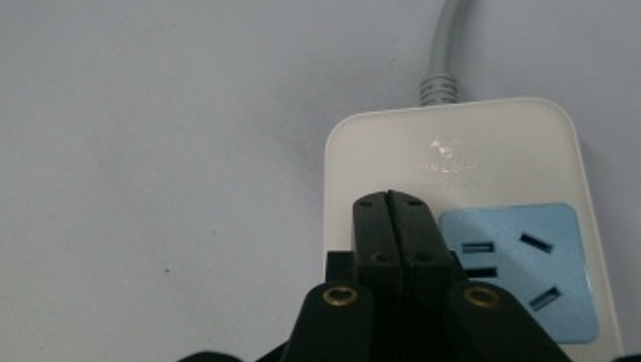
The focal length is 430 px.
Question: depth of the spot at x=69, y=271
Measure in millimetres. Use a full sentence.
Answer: In camera coordinates, the spot at x=69, y=271 has a depth of 165 millimetres.

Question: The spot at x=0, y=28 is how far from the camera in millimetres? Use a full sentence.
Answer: From the lens, the spot at x=0, y=28 is about 230 millimetres away.

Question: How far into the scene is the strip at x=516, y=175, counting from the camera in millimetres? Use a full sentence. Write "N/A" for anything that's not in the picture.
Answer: The strip at x=516, y=175 appears at a camera distance of 111 millimetres.

